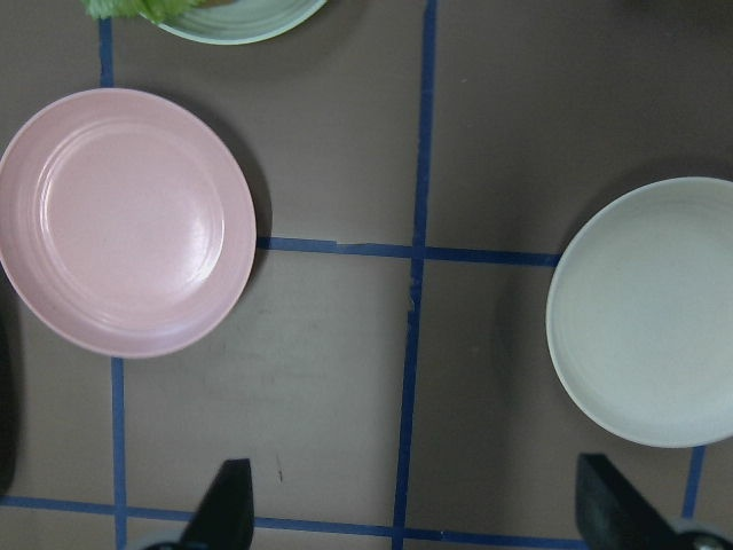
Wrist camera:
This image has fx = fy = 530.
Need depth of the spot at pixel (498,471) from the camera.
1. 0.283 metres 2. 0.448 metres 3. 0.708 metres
2. 0.448 metres
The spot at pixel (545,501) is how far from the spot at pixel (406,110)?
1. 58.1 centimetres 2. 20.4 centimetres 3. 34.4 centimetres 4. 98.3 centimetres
3. 34.4 centimetres
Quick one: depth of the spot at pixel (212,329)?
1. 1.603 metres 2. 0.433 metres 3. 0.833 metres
2. 0.433 metres
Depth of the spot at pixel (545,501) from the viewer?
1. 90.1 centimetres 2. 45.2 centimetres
2. 45.2 centimetres
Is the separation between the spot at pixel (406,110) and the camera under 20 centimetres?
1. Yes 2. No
2. No
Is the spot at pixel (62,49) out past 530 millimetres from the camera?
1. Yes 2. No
2. No
